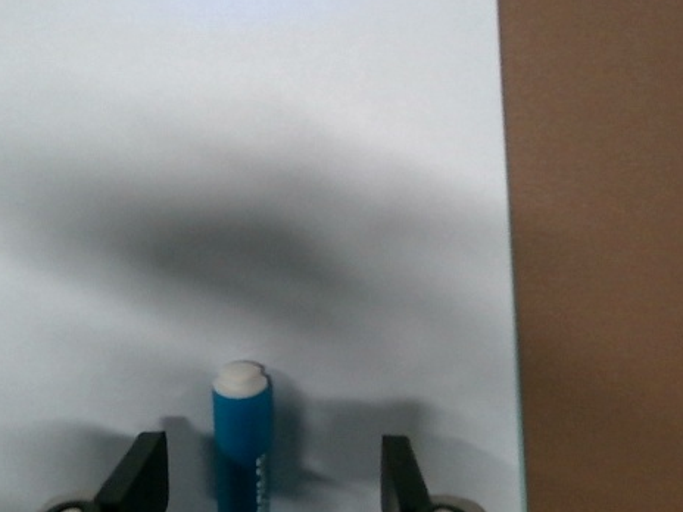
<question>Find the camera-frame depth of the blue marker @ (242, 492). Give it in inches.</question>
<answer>6.1</answer>
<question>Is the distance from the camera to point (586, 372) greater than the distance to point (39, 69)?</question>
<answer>yes</answer>
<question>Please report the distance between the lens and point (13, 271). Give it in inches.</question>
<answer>6.0</answer>
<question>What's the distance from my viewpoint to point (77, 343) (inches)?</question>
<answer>6.2</answer>
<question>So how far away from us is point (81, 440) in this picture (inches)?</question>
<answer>6.4</answer>
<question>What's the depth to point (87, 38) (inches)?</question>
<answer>5.7</answer>
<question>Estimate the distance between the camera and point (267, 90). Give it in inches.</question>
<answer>6.0</answer>
